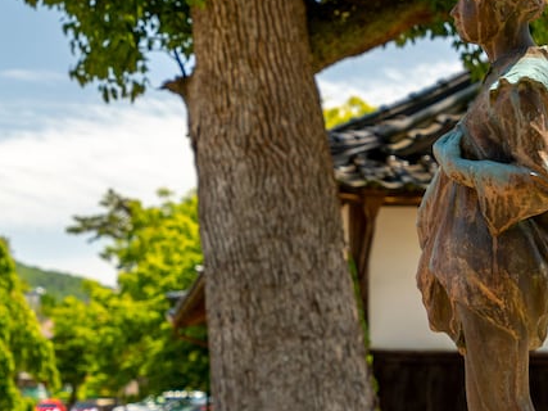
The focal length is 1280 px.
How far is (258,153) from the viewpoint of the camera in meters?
9.73

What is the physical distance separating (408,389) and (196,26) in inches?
158

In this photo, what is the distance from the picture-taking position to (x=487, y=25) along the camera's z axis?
450cm

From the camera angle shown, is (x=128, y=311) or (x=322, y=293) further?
(x=128, y=311)

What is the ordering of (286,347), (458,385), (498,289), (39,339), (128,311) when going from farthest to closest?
1. (128,311)
2. (39,339)
3. (458,385)
4. (286,347)
5. (498,289)

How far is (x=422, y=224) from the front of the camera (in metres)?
4.70

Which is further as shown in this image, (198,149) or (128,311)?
(128,311)

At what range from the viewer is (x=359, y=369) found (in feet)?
31.9

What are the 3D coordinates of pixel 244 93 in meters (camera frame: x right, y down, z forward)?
(-0.23, -0.85, 9.76)

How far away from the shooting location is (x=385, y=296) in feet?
38.7

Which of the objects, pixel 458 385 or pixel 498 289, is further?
pixel 458 385

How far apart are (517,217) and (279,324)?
17.8 feet

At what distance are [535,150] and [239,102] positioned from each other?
18.8 feet

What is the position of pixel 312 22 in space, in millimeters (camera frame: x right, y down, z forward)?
(335, -1606, 11336)

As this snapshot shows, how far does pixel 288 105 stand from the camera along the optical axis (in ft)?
32.3

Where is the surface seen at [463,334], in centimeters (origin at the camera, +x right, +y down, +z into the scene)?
(67, 45, 452)

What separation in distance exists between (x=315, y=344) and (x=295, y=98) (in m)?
1.90

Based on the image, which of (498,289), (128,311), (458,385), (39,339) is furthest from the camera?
(128,311)

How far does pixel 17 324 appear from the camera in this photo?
54.1 feet

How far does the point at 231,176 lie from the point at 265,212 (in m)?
0.38

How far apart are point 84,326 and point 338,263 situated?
28788 millimetres

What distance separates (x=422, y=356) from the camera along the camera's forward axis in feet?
38.6

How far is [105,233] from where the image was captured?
46.3 metres
